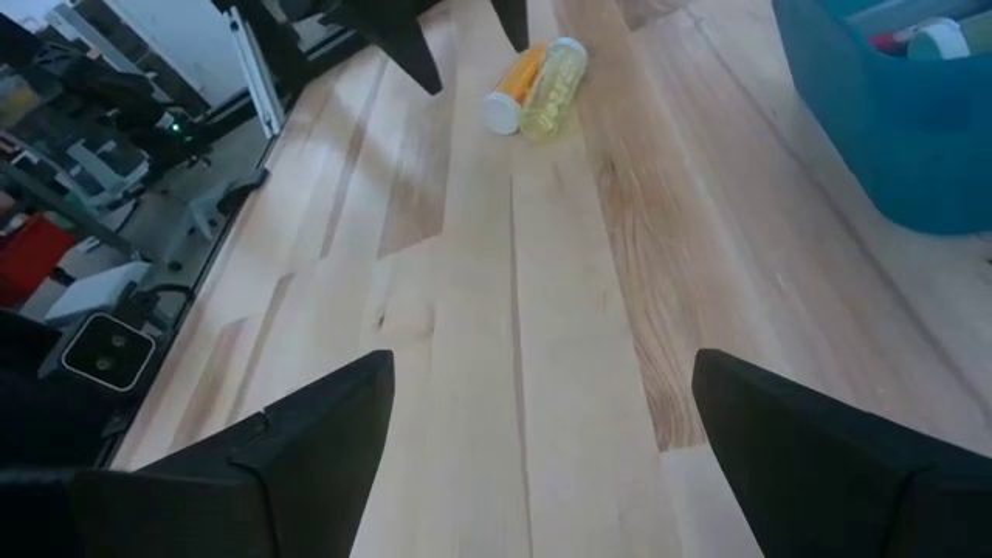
is the yellow-green bottle located at x=549, y=99 farther from the camera than the teal basket located at x=901, y=109 or closer? one word please
farther
Which way along the image's horizontal axis does the yellow-green bottle located at x=549, y=99 need to go to meet the teal basket located at x=901, y=109? Reply with left or right.
right
How far should the orange bottle located at x=504, y=101 move left/right, up/down and forward/back, in the camera's frame, to reach where the teal basket located at x=901, y=109 is? Answer in cm.
right: 9.2; down: 6.3; back: 17.3
Looking at this image, is the yellow-green bottle located at x=549, y=99 narrow enough for a gripper whose fingers open to 4cm? (Y/N)
Y.
